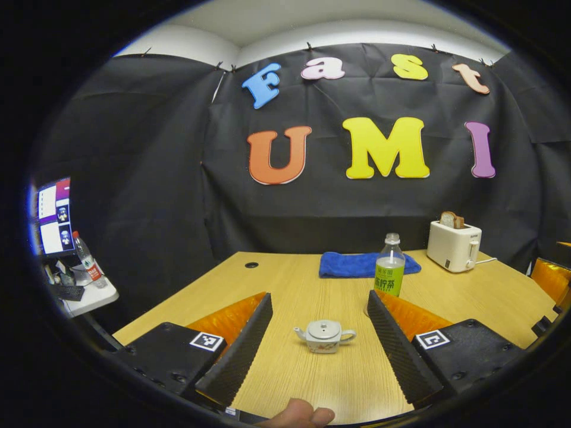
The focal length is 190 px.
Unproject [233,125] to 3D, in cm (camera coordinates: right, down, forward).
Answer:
(-30.0, -53.6, 90.3)

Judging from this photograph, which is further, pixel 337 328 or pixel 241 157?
pixel 241 157

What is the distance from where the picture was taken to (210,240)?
944 mm

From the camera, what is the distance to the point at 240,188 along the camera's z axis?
0.875 meters

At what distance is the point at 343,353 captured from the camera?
0.232 meters

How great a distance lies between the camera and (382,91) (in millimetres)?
615

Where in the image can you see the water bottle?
[390, 274]

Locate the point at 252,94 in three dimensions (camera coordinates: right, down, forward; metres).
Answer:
(-0.226, -0.777, 0.889)

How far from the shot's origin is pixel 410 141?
589 mm

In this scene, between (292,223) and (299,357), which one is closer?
(299,357)

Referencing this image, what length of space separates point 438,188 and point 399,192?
16.8cm

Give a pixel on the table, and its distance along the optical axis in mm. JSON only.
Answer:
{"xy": [294, 285], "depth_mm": 528}

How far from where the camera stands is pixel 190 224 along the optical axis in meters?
0.862

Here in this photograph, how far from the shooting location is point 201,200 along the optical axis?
3.044 feet

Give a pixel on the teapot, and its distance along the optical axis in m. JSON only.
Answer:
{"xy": [324, 336], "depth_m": 0.223}

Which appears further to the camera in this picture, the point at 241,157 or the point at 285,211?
the point at 241,157

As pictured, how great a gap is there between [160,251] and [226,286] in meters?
0.434

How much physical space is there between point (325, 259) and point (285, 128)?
687mm

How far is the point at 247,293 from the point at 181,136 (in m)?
0.887

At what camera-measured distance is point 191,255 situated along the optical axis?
853 mm
